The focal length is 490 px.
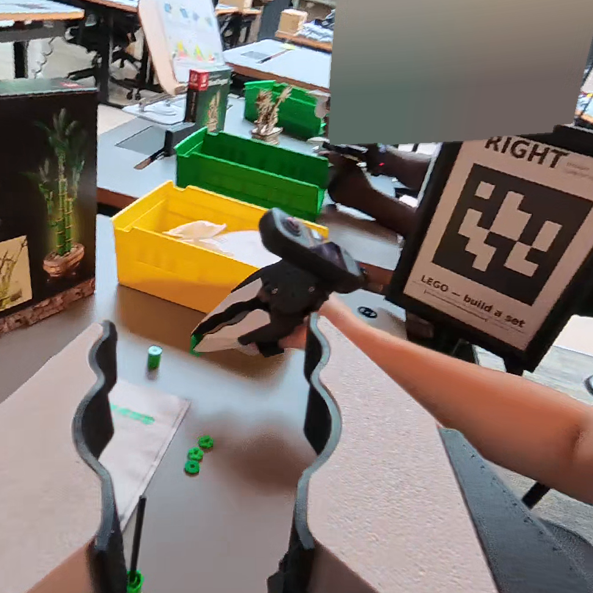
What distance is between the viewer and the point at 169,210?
0.851m

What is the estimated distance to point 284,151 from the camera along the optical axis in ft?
3.666

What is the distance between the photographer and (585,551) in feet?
2.229

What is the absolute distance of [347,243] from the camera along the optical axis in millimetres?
1035

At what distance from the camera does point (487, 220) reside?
0.753 meters

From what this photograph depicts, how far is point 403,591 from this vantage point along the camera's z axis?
6.3cm

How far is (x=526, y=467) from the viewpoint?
54.4 cm

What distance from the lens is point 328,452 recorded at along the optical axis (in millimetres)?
86
